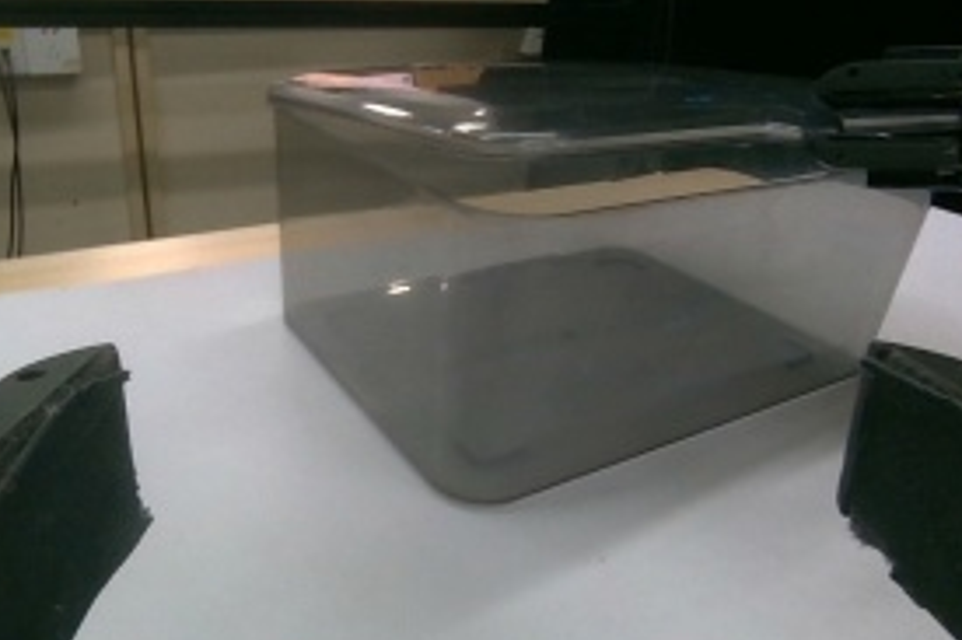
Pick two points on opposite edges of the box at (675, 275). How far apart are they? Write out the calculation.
True size ≈ 25.4 cm
Endpoints: (283, 288), (902, 268)
Size in the image = sqrt((902 - 283)^2 + (288 - 268)^2) = 619 px
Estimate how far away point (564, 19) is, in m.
1.37
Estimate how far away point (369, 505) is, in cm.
24.3
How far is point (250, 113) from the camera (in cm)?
151.8
